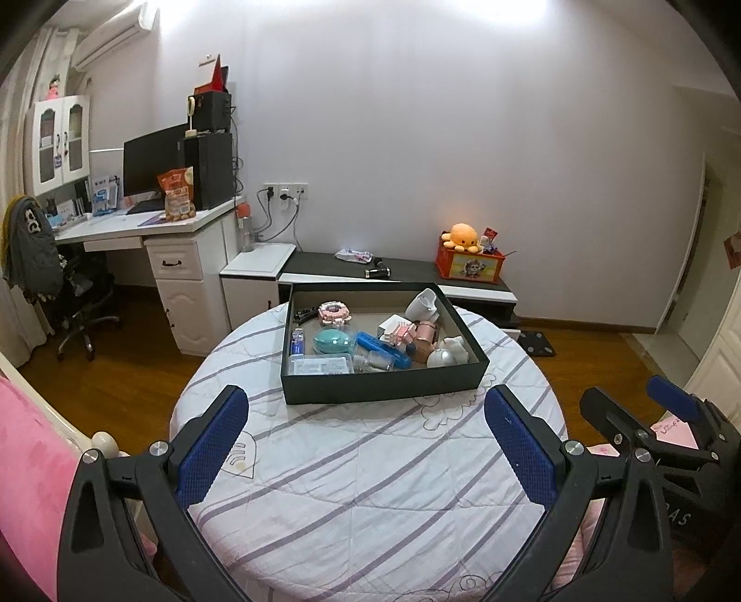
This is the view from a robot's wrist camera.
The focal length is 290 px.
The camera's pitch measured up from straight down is 59°.
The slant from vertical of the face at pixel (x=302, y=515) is 90°.
